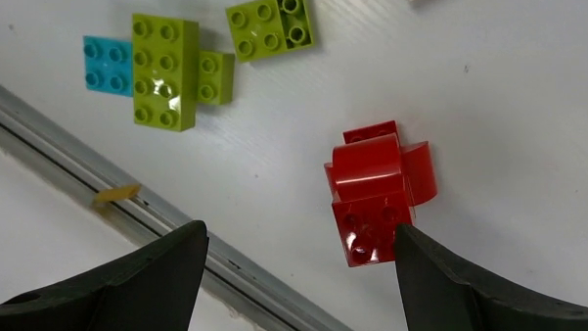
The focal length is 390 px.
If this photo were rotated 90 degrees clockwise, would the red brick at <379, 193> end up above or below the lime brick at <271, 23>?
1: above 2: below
2
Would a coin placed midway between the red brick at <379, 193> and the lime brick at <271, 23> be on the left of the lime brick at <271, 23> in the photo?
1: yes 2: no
2
